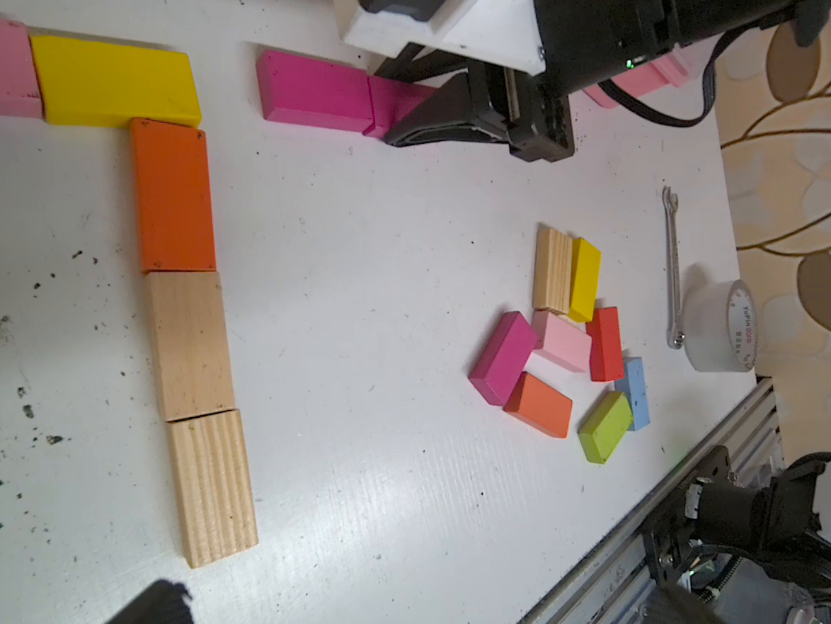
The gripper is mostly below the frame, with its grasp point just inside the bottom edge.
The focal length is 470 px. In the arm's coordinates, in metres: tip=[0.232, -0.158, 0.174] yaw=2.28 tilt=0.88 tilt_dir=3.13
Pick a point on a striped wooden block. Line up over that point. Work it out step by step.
Striped wooden block: pixel (214, 490)
Spot straight below the gripper: (214, 501)
Gap right in the image: about -0.001 m
Gap up in the image: about 0.005 m
Image right, in the arm's axes = (cos(yaw), sin(yaw)) = (cos(2.28), sin(2.28)) = (-0.651, 0.759)
Image up, in the arm's axes = (-sin(yaw), cos(yaw)) = (-0.759, -0.651)
Move = gap right * image right + gap up * image up = -0.001 * (-0.651, 0.759) + 0.005 * (-0.759, -0.651) = (-0.003, -0.004) m
New position = tip + move = (0.232, -0.158) + (-0.003, -0.004) = (0.229, -0.162) m
Length of the move = sqrt((-0.003)^2 + (-0.004)^2) = 0.005 m
Already lined up (within 0.02 m)? 0.005 < 0.02, so yes
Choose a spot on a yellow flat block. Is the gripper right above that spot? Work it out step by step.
Yellow flat block: pixel (113, 83)
Spot straight below the gripper: (214, 501)
Gap right in the image: about -0.051 m
Gap up in the image: about 0.161 m
Image right, in the arm's axes = (cos(yaw), sin(yaw)) = (cos(2.28), sin(2.28)) = (-0.651, 0.759)
Image up, in the arm's axes = (-sin(yaw), cos(yaw)) = (-0.759, -0.651)
Move = gap right * image right + gap up * image up = -0.051 * (-0.651, 0.759) + 0.161 * (-0.759, -0.651) = (-0.089, -0.144) m
New position = tip + move = (0.232, -0.158) + (-0.089, -0.144) = (0.143, -0.302) m
Length of the move = sqrt((-0.089)^2 + (-0.144)^2) = 0.169 m
Lined up (within 0.02 m)? 0.169 >= 0.02, so no
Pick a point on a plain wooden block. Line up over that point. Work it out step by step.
Plain wooden block: pixel (187, 344)
Spot straight below the gripper: (214, 501)
Gap right in the image: about -0.016 m
Gap up in the image: about 0.064 m
Image right, in the arm's axes = (cos(yaw), sin(yaw)) = (cos(2.28), sin(2.28)) = (-0.651, 0.759)
Image up, in the arm's axes = (-sin(yaw), cos(yaw)) = (-0.759, -0.651)
Move = gap right * image right + gap up * image up = -0.016 * (-0.651, 0.759) + 0.064 * (-0.759, -0.651) = (-0.038, -0.054) m
New position = tip + move = (0.232, -0.158) + (-0.038, -0.054) = (0.194, -0.212) m
Length of the move = sqrt((-0.038)^2 + (-0.054)^2) = 0.066 m
Already lined up (within 0.02 m)? 0.066 >= 0.02, so no
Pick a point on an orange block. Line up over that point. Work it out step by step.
Orange block: pixel (173, 199)
Spot straight below the gripper: (214, 501)
Gap right in the image: about -0.026 m
Gap up in the image: about 0.121 m
Image right, in the arm's axes = (cos(yaw), sin(yaw)) = (cos(2.28), sin(2.28)) = (-0.651, 0.759)
Image up, in the arm's axes = (-sin(yaw), cos(yaw)) = (-0.759, -0.651)
Move = gap right * image right + gap up * image up = -0.026 * (-0.651, 0.759) + 0.121 * (-0.759, -0.651) = (-0.075, -0.099) m
New position = tip + move = (0.232, -0.158) + (-0.075, -0.099) = (0.157, -0.257) m
Length of the move = sqrt((-0.075)^2 + (-0.099)^2) = 0.124 m
Already lined up (within 0.02 m)? 0.124 >= 0.02, so no
